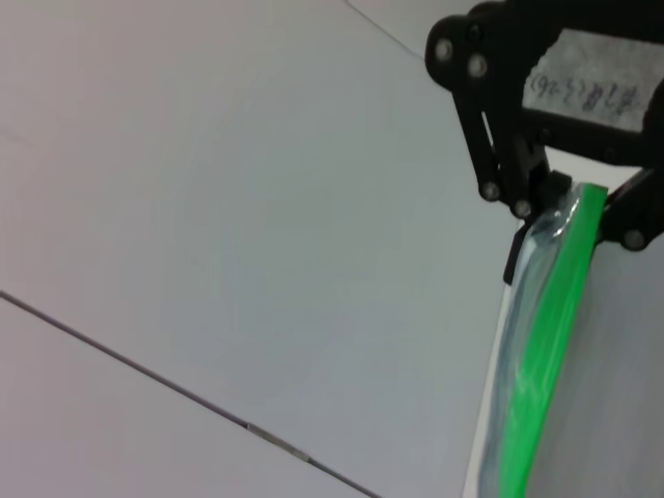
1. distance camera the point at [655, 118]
13.1 centimetres
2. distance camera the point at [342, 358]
42.2 centimetres
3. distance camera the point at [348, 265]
43.9 centimetres
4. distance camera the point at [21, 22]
39.2 centimetres
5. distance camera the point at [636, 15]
12.0 centimetres
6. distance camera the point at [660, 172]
13.9 centimetres
